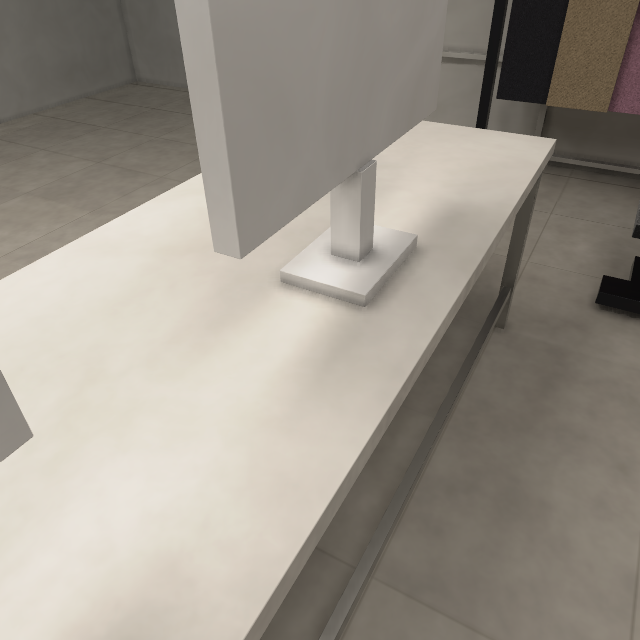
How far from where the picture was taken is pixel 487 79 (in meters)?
3.147

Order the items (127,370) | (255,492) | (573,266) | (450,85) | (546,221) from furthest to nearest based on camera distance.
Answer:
(450,85) > (546,221) > (573,266) > (127,370) > (255,492)

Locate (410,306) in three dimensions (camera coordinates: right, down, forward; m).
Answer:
(0.179, -0.027, 1.065)

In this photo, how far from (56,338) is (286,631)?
0.880 m

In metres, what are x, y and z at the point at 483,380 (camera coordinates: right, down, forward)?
(0.603, 0.223, 1.984)

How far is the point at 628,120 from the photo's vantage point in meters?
3.278

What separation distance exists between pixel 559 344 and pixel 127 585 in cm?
192.7

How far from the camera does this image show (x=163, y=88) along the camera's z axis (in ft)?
18.061

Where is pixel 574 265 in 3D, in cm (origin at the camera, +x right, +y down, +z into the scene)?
(123.6, -26.5, 261.1)

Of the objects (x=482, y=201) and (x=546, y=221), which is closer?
(x=482, y=201)

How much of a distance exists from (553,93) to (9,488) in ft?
9.857

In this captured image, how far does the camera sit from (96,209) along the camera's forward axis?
3.227 meters

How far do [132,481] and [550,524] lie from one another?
4.069ft

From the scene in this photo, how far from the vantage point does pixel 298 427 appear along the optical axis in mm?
819

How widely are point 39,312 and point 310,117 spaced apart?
669mm

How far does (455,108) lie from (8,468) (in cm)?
369.3

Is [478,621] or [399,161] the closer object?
[478,621]

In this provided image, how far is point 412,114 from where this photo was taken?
1201mm

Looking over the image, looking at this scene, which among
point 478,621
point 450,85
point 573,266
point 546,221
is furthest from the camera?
point 450,85

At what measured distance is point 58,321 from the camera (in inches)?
41.29

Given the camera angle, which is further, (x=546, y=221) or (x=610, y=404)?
(x=546, y=221)

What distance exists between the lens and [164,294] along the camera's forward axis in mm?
1117

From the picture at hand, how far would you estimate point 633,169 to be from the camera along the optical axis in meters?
3.361
